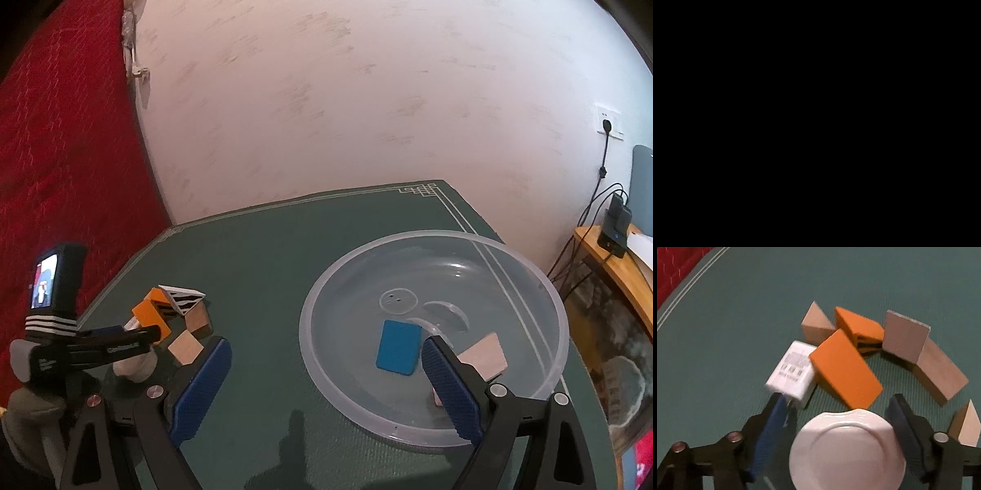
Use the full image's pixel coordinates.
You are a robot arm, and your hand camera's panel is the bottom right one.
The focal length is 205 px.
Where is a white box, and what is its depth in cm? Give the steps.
Position in the image: (791, 374)
Endpoints: (779, 360), (815, 382)
Size in pixels = √((815 − 779)² + (382 − 360)²) = 42 px
Real size ≈ 3.0 cm
Depth = focal length × real size ÷ size in pixels = 205 × 3.0 ÷ 42 = 14.6 cm
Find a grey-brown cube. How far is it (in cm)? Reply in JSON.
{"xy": [905, 337], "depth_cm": 13.3}
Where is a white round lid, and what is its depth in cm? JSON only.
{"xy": [848, 460], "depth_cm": 8.9}
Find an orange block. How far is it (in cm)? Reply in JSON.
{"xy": [845, 372], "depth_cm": 13.4}
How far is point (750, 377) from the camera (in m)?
0.162
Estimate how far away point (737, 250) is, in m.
0.337
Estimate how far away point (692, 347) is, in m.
0.189
